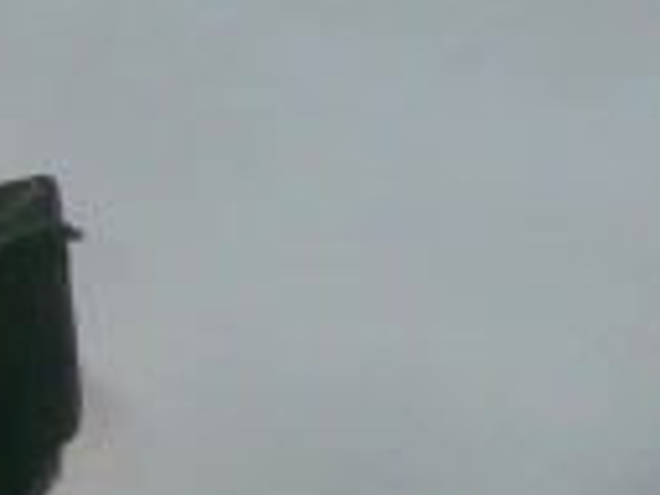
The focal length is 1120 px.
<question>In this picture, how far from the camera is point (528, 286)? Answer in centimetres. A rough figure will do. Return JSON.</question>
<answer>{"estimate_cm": 30}</answer>
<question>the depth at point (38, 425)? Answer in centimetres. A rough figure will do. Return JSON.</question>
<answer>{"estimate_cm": 8}</answer>
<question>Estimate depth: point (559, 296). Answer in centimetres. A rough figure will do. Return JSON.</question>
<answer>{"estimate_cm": 30}</answer>
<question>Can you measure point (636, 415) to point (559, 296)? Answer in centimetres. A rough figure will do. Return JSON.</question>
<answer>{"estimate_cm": 4}</answer>
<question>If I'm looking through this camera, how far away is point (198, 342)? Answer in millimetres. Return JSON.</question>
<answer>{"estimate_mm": 309}</answer>
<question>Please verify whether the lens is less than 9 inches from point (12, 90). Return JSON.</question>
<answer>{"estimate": false}</answer>
